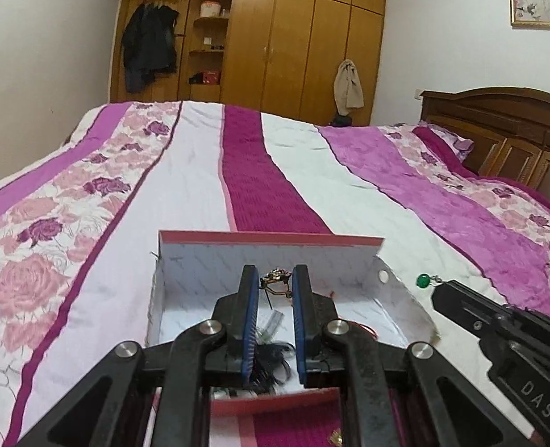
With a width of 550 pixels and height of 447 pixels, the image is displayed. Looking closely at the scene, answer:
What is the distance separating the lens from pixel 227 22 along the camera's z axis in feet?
7.278

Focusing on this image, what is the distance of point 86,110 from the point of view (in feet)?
6.832

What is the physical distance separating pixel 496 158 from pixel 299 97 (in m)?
1.891

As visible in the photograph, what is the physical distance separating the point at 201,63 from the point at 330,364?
312.1cm

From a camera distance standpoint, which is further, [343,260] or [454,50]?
[454,50]

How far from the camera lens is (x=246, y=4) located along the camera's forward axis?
1929mm

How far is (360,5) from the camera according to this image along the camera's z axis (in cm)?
204.9

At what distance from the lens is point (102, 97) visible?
234.5 cm

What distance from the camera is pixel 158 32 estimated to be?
2206 millimetres

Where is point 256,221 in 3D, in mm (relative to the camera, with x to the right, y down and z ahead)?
(-33, -3, 490)

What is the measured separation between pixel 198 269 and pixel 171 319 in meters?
0.065

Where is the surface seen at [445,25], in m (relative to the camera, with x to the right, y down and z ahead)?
(1.357, -1.523, 1.413)

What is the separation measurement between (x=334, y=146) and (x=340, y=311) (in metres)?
0.938

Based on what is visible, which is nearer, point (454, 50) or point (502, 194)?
point (502, 194)

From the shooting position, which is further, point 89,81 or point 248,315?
point 89,81

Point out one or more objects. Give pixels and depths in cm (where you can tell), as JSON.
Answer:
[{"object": "wooden headboard", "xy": [546, 137]}, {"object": "open shoebox", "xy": [348, 261], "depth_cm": 33.8}, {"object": "green bead", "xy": [423, 280]}, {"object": "striped floral bedspread", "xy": [197, 172], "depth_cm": 67.6}]

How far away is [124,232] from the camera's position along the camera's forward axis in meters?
0.384

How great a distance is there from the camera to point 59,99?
1.561 metres
